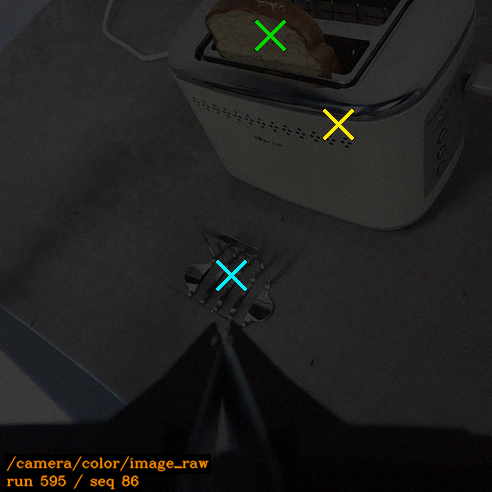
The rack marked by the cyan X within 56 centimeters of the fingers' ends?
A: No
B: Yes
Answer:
B: Yes
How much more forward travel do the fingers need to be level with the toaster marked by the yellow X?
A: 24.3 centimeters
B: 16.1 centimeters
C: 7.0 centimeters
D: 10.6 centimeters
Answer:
A: 24.3 centimeters
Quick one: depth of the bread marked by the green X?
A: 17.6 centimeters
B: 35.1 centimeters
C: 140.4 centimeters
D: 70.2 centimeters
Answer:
B: 35.1 centimeters
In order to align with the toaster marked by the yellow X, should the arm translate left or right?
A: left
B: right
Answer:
B: right
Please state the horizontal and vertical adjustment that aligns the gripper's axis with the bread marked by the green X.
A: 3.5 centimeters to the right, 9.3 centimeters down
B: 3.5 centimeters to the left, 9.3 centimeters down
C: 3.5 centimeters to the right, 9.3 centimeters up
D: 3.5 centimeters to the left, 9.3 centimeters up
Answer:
C: 3.5 centimeters to the right, 9.3 centimeters up
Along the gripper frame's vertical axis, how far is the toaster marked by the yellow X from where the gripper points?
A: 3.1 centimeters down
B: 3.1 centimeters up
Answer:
B: 3.1 centimeters up
